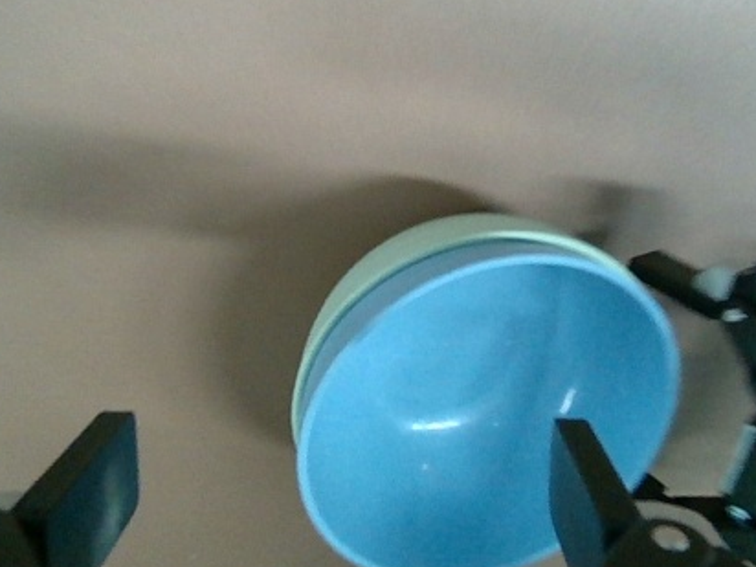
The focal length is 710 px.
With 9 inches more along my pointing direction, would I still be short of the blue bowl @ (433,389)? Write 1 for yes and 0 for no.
0
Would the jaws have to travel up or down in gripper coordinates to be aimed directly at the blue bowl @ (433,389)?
down
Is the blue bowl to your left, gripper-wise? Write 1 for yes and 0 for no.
0
